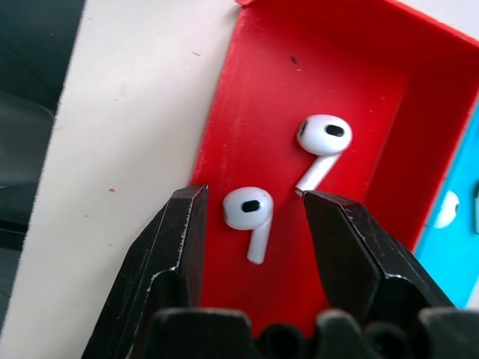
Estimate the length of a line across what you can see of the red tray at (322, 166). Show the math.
Real span ≈ 7.4 cm
Opposite edges: (205, 131), (433, 200)
Span in the image = √((433 - 205)² + (200 - 131)²) = 238 px
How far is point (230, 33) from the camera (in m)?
0.099
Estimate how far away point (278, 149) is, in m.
0.106
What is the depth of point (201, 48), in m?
0.099
